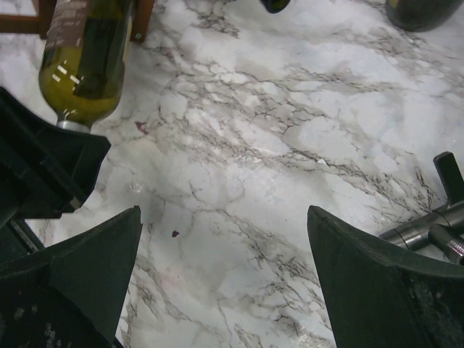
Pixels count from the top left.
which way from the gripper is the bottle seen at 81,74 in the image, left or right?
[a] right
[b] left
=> [b]
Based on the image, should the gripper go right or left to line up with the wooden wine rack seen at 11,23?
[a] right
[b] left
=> [b]
